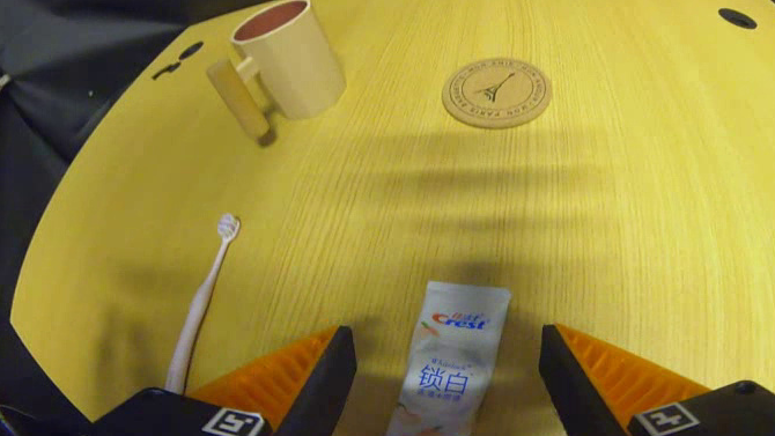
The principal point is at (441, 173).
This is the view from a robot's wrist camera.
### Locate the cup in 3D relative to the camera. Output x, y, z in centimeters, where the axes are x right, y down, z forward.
[-13.1, -12.0, 27.0]

